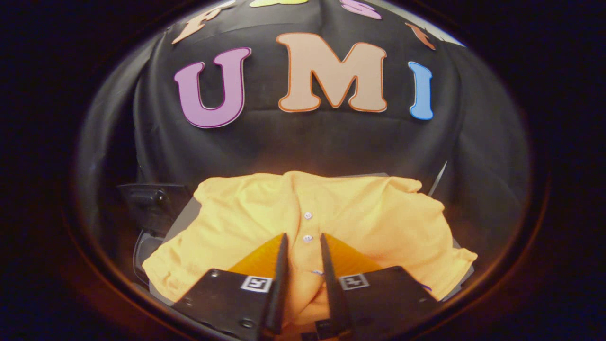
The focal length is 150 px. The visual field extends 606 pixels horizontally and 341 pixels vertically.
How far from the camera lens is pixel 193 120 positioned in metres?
0.402

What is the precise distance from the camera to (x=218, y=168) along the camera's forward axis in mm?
518

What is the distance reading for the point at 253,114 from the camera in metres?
0.418

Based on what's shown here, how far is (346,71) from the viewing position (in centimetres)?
34.9

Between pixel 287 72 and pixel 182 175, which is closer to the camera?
pixel 287 72

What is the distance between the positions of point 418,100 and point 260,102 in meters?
0.585

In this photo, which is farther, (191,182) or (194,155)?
(191,182)

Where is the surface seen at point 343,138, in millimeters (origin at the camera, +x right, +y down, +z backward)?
(118, -147, -488)

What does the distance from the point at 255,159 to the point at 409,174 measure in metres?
0.667

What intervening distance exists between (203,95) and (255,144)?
0.285 meters

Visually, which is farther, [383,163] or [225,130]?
[383,163]

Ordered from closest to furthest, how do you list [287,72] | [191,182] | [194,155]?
[287,72] → [194,155] → [191,182]

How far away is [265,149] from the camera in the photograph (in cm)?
49.3

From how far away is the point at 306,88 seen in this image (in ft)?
1.216

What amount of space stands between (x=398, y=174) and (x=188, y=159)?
2.905 feet

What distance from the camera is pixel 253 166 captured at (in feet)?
1.729

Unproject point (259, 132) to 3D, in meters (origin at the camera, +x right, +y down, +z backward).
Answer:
(-0.152, -0.159, -0.455)

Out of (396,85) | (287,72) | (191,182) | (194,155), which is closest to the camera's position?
(287,72)

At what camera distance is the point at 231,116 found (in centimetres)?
41.2

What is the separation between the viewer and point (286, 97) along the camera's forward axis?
0.382m

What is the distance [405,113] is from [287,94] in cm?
43.2

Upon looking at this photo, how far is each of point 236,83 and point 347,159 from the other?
472 millimetres

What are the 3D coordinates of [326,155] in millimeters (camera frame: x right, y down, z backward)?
(65, -83, -520)
